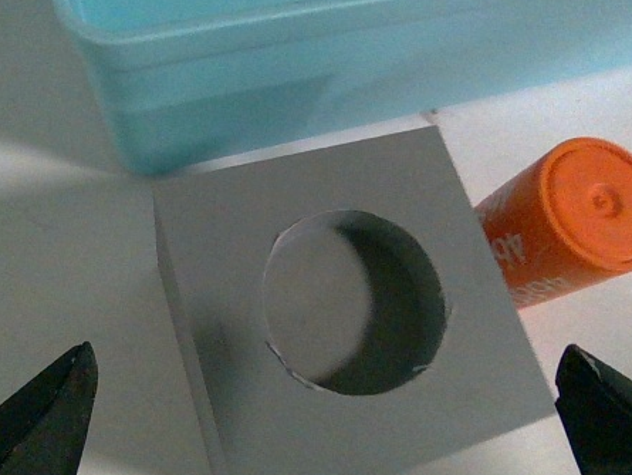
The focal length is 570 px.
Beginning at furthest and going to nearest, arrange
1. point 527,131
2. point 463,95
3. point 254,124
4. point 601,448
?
point 527,131, point 463,95, point 254,124, point 601,448

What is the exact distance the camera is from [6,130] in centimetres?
22.5

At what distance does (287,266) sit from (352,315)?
0.022m

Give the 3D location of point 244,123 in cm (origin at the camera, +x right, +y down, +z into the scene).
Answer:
(-2.7, -4.3, 21.1)

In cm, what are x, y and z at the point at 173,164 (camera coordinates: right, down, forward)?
(-5.8, -3.0, 22.8)

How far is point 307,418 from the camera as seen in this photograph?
0.138m

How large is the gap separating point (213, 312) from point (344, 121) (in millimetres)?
132

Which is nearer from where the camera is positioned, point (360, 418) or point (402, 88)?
point (360, 418)

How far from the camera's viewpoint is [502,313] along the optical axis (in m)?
0.160

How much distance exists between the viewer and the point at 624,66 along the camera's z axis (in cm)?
31.3

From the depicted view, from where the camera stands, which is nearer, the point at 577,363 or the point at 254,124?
the point at 577,363

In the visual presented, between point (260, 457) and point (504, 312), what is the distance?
0.077 meters

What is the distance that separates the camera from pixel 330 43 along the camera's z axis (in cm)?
17.4

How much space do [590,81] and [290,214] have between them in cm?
23.1

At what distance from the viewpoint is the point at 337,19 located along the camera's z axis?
16.2 cm

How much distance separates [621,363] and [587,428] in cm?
19.1

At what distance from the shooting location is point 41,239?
0.705 feet

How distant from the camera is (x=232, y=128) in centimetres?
21.1

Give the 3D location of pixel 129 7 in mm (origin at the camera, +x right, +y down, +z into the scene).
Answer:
(-87, -107, 256)

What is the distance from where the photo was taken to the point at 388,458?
139 millimetres

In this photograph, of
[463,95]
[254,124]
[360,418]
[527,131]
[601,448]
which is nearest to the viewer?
[601,448]

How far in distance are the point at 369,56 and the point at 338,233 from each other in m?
0.066
